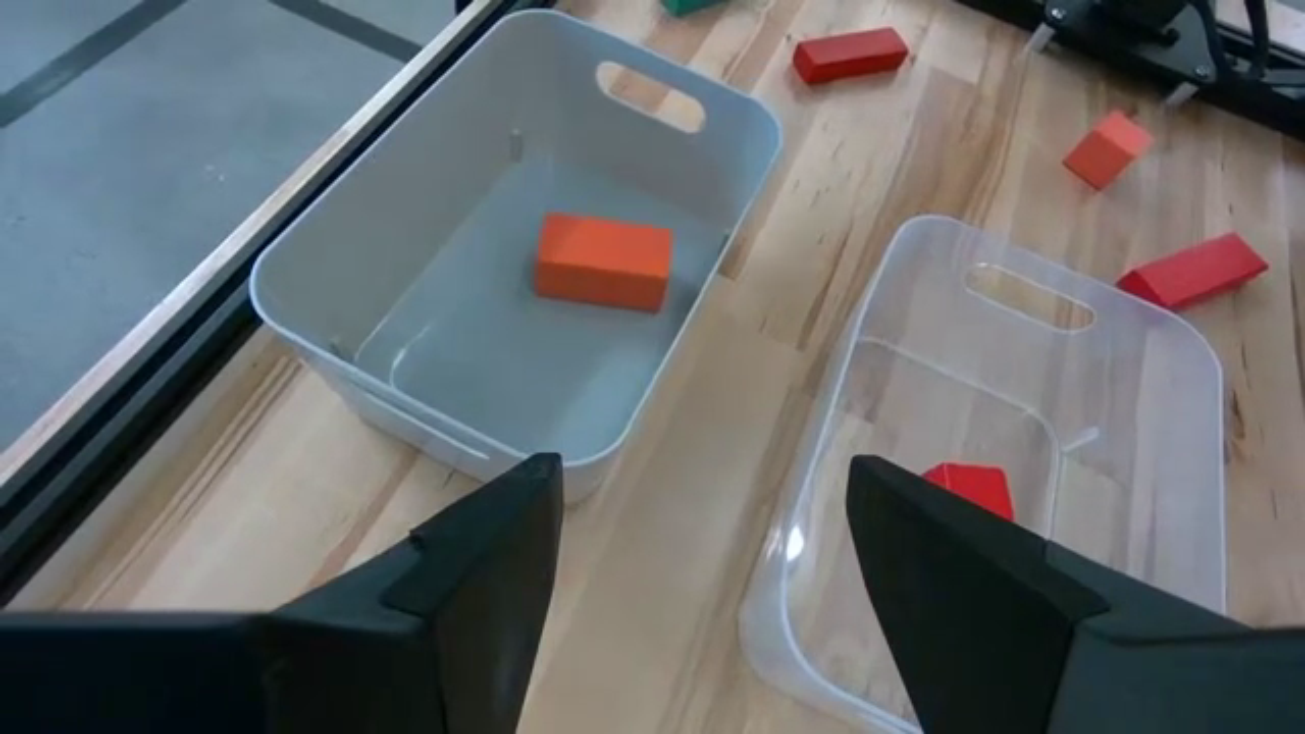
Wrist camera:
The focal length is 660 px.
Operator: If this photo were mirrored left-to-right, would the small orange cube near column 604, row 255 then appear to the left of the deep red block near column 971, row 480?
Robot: no
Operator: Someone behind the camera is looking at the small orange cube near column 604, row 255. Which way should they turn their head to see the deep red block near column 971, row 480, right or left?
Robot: right
